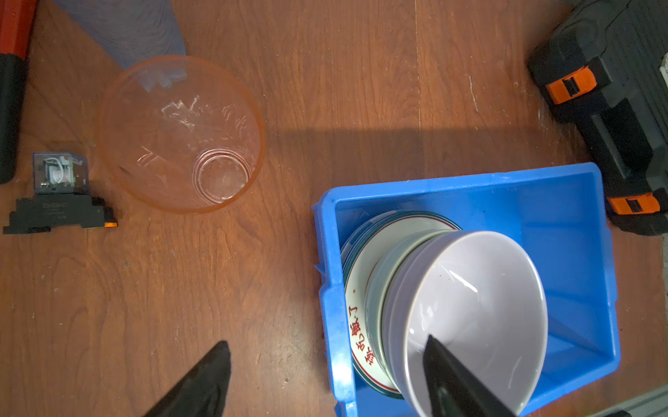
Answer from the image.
Operator: Alignment to the small relay near (59, 191), two components please: lateral and vertical. Reply in plain English.
Robot: Correction is 23.7 cm to the left and 1.3 cm up.
Operator: The teal lettered plate near (358, 325) — how far ahead of the fingertips along the approach axis? Reply in plain English.
Robot: Approximately 12.2 cm.
Operator: Report fingertip-to-pale green bowl near (376, 289) range. Reply in plain English.
Robot: 12.4 cm in a straight line.
Operator: Determine whether the gripper is lined up with the teal lettered plate near (358, 325) to a tolerance of 5 cm. Answer yes or no.
Robot: no
Operator: What advance is still needed to bring the fingertips level with the small relay near (59, 191)? Reply in plain English.
Robot: Approximately 13.8 cm.
